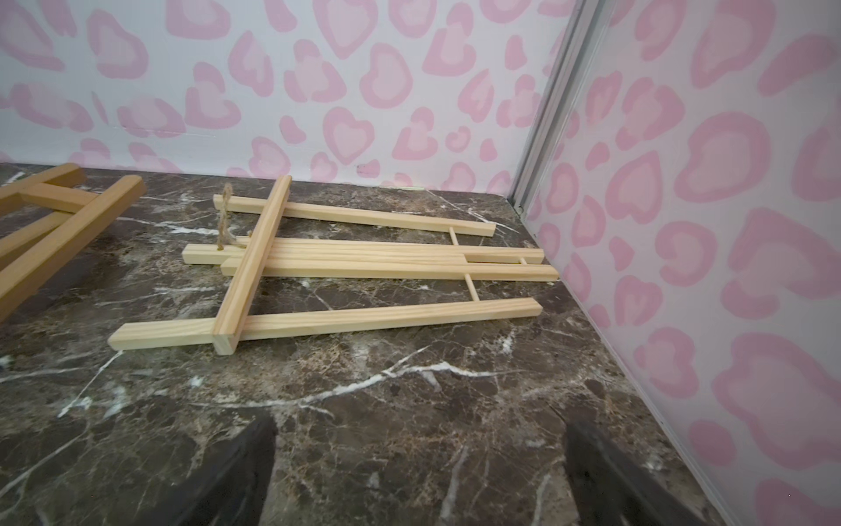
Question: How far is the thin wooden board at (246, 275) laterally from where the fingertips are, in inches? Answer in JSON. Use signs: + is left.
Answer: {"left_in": 5.4}

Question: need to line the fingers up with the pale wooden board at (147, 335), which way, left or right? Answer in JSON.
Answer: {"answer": "left"}

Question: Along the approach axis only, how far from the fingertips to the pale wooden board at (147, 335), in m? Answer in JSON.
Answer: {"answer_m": 0.102}

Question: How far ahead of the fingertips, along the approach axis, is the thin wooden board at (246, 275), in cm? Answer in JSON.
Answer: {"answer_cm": 14.2}

